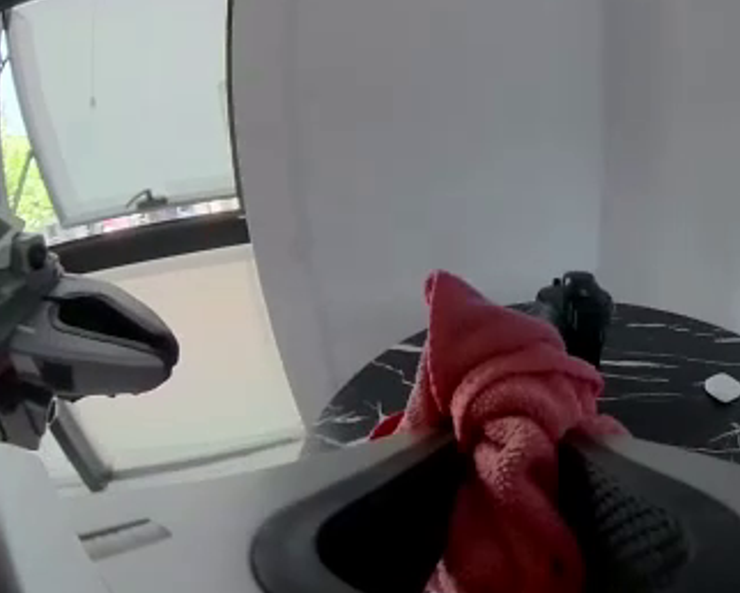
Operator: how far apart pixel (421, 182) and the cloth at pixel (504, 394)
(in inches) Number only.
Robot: 33
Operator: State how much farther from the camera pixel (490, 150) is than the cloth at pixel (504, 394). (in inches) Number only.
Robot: 31
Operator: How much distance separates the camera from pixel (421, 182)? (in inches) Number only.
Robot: 34
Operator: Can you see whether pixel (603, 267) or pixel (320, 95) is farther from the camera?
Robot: pixel (603, 267)
